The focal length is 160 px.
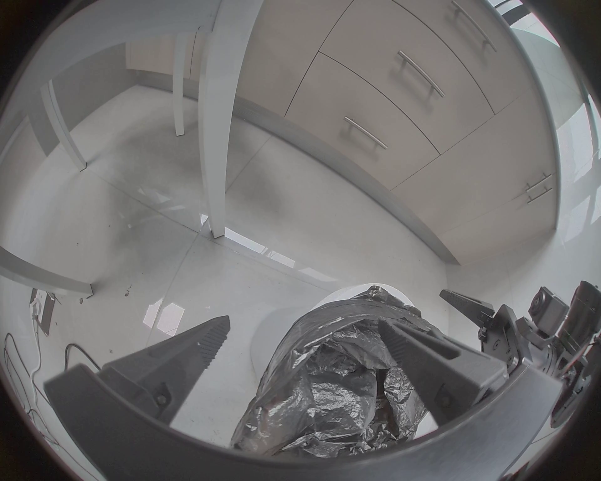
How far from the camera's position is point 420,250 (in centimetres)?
73.5

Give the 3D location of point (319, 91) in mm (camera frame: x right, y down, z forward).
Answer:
(51, -401, 338)

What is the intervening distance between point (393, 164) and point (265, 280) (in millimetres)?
523

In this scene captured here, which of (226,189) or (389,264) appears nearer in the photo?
(226,189)

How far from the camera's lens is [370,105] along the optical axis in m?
0.331

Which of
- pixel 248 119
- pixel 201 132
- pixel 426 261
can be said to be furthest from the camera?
pixel 426 261

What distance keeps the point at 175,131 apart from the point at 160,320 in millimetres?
535

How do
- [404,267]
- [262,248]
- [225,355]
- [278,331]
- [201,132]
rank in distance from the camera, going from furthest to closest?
[404,267], [262,248], [278,331], [225,355], [201,132]

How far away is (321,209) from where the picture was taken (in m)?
0.509

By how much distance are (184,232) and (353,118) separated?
52.6 cm

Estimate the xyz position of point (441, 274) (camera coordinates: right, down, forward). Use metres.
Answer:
(0.885, 0.211, 0.799)

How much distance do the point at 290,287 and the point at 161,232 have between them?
31.9 cm

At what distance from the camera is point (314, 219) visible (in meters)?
0.480

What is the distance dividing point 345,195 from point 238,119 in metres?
0.502

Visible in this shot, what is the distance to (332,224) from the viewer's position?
0.506m

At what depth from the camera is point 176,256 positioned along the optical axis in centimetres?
28.7

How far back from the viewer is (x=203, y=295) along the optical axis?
0.288 meters

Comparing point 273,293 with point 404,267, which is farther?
point 404,267

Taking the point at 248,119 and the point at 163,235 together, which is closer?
the point at 163,235

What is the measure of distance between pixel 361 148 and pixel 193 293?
594 mm

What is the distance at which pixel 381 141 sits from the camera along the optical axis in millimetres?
393

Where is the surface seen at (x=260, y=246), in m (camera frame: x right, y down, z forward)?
(-0.094, 0.014, 0.380)

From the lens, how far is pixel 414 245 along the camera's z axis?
721mm
